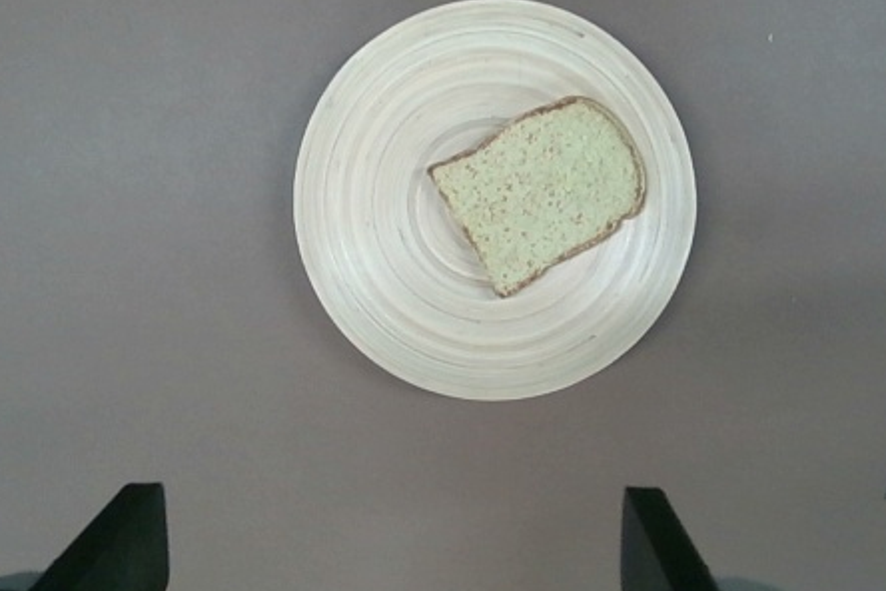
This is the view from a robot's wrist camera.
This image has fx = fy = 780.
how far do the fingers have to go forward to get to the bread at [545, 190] about 42.8 centimetres
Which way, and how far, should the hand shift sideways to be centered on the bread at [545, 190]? 8.7 centimetres right
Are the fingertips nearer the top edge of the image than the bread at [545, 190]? no
